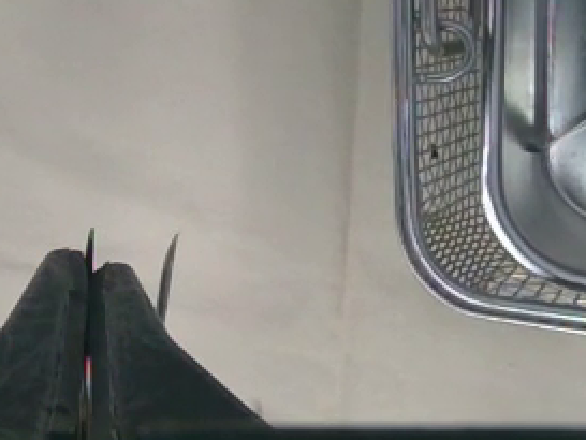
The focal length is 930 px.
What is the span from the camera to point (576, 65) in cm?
30.4

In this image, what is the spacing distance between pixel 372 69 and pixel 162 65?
9.1 centimetres

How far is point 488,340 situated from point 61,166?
0.196 metres

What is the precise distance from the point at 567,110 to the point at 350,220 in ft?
0.284

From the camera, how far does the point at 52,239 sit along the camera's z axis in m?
0.427

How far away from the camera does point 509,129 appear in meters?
0.291

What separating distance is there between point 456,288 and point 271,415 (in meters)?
0.147

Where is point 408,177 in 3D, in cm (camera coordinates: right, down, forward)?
(3.1, -1.2, 26.9)

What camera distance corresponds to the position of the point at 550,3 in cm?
30.2

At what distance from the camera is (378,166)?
0.346m

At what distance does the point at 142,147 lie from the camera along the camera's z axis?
0.392m

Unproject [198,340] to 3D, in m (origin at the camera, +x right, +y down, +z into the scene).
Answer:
(-0.041, 0.051, 0.401)

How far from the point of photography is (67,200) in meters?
0.417

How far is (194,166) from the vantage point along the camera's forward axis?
382 mm

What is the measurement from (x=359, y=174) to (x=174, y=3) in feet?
0.332

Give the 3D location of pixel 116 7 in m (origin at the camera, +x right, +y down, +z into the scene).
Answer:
(-0.074, -0.089, 0.381)

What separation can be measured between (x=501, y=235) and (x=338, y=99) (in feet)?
0.301

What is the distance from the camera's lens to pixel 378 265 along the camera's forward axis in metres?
0.355

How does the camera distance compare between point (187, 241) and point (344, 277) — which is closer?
point (344, 277)
